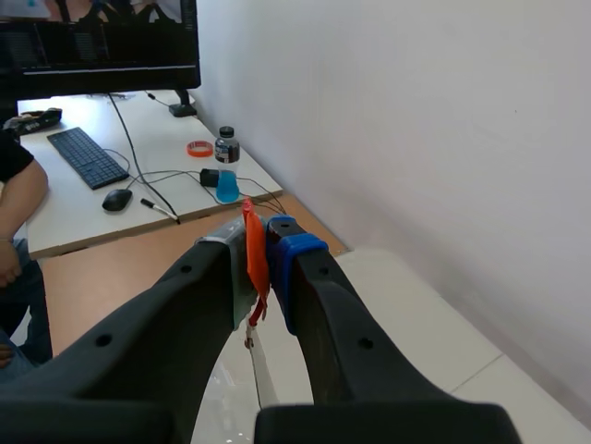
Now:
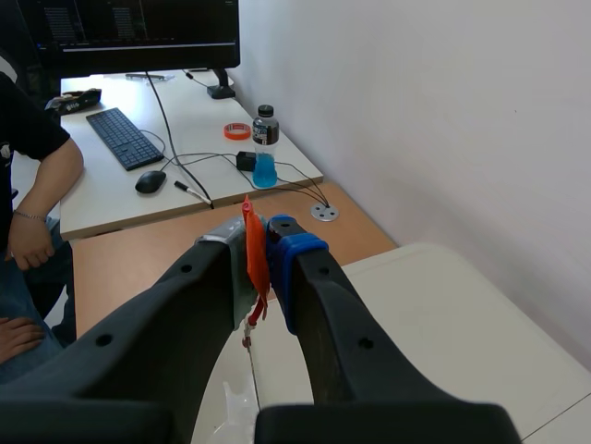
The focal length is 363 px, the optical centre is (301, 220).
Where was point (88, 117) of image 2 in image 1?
[49, 137]
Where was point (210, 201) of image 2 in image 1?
[176, 216]
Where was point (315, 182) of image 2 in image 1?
[275, 196]
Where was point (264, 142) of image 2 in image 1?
[226, 161]
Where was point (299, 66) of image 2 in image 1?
[257, 88]
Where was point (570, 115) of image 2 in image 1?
[477, 139]
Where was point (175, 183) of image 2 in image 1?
[142, 200]
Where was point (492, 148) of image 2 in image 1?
[423, 165]
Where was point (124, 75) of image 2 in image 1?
[85, 95]
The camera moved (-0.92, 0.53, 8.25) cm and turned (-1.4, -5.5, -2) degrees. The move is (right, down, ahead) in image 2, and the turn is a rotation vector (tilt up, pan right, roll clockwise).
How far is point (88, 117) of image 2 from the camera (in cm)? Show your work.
In image 1: (49, 137)
Lens distortion: small
With the camera's turn undone = (49, 137) rotated by (1.4, 5.5, 2) degrees = (99, 125)
Shift in x = 99 - 88 = 11 px
Pixels from centre = 99 - 301 = -202 px
Depth = (focal length * move right - pixels from centre * move ahead) / shift = (363 * (-0.92) - (-202) * 8.25) / 11 = (-333.96 - (-1666.5)) / 11 = 1332.54 / 11 = 121.1 cm
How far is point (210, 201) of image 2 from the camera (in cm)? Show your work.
In image 1: (176, 216)
Lens distortion: small
With the camera's turn undone = (176, 216) rotated by (1.4, 5.5, 2) degrees = (214, 204)
Shift in x = 214 - 210 = 4 px, too small to triangulate
Depth by eye: about 94.3 cm
